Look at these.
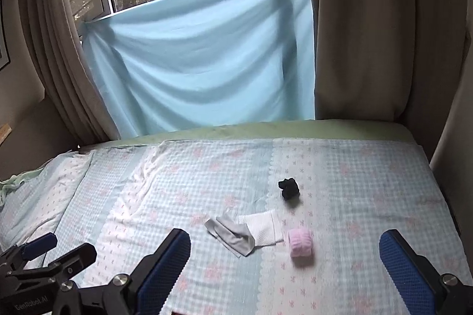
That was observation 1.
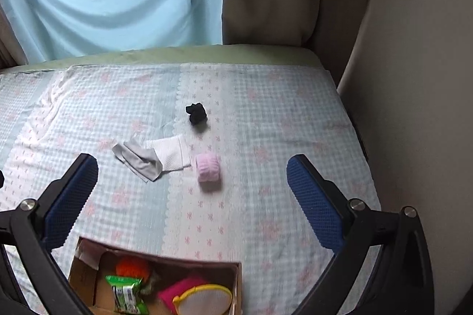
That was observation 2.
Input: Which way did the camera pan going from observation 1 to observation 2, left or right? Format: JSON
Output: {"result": "right"}
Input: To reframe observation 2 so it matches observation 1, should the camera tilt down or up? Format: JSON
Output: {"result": "up"}
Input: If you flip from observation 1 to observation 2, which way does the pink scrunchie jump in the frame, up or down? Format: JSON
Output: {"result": "up"}
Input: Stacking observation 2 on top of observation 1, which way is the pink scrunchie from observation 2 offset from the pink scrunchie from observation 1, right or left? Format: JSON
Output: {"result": "left"}
